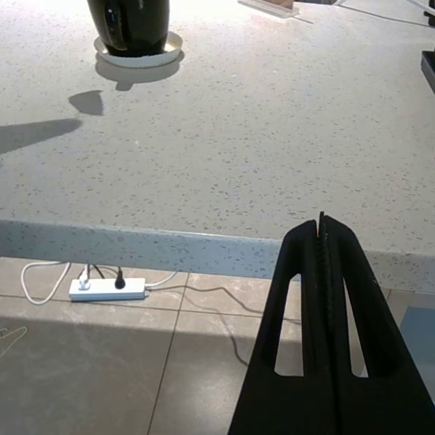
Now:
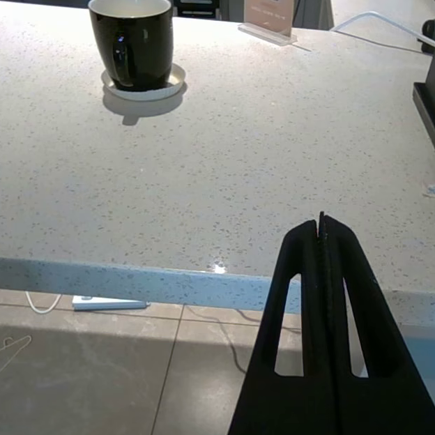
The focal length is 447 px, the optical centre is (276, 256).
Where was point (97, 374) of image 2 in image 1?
[94, 365]
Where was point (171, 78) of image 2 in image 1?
[167, 46]
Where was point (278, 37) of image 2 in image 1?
[279, 9]
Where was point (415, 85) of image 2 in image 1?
[424, 54]
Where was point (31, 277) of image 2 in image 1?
[13, 240]
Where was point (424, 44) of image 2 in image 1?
[431, 18]
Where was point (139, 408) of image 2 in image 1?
[137, 400]
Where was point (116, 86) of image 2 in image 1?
[109, 52]
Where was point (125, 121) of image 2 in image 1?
[119, 87]
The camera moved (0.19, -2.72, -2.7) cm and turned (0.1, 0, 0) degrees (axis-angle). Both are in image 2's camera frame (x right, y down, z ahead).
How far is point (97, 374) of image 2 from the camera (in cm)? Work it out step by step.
In image 1: (94, 365)
Lens distortion: small
With the camera's turn undone = (94, 365) rotated by (-0.1, 0, 0) degrees = (94, 366)
Disparity in y = 366 - 374 = -8 px, too small to triangulate
Estimated depth ~ 121.0 cm
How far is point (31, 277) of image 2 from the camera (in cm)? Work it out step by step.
In image 1: (13, 240)
Lens distortion: small
With the camera's turn undone = (13, 240) rotated by (-0.1, 0, 0) degrees = (13, 241)
Disparity in y = 241 - 277 = -36 px
Pixels from centre = 241 - 256 = -15 px
Depth = (focal length * move down - pixels from centre * move ahead) / disparity = (447 * (-2.72) - (-15) * (-2.7)) / (-36) = (-1215.84 - 40.5) / (-36) = -1256.34 / (-36) = 34.9 cm
